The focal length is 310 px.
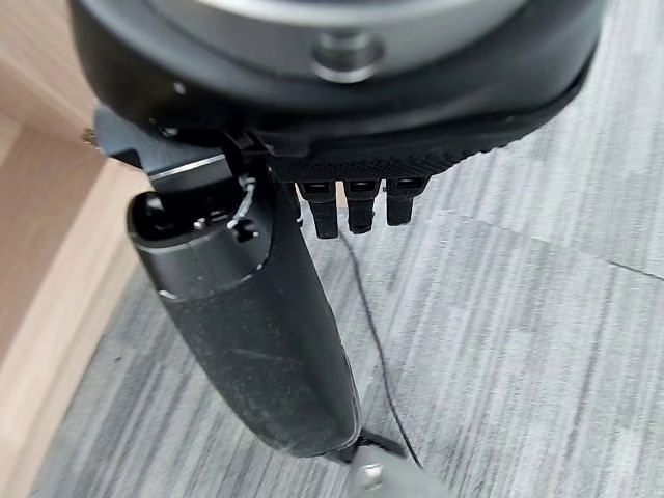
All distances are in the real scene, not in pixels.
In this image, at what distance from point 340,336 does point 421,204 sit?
11.25 inches

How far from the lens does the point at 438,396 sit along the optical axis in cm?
51.9

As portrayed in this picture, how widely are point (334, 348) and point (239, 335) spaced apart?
0.032 meters

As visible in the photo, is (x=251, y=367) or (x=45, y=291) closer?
(x=251, y=367)

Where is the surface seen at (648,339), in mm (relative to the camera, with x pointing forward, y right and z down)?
(500, 509, 127)

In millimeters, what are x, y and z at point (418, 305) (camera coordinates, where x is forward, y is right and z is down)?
(552, 154, 80)

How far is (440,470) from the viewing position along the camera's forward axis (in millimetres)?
497

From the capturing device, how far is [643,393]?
1.588 feet

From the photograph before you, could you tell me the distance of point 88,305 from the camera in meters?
0.543

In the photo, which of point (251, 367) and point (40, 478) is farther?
point (40, 478)

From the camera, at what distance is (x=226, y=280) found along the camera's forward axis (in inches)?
2.39

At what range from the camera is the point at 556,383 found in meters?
0.503

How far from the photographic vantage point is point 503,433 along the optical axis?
49.7cm

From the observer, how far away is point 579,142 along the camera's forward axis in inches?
23.06

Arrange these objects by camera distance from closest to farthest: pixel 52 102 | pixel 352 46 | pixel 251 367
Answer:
pixel 352 46 → pixel 251 367 → pixel 52 102

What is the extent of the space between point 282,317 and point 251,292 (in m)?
0.010

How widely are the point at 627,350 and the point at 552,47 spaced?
658 mm

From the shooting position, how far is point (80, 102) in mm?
391

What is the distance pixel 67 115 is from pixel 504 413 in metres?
0.778

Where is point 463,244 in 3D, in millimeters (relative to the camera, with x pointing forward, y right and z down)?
(566, 238, -28)

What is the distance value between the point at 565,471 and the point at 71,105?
2.849 ft

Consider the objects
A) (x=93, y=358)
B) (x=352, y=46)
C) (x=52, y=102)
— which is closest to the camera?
(x=352, y=46)

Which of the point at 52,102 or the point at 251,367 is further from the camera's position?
the point at 52,102
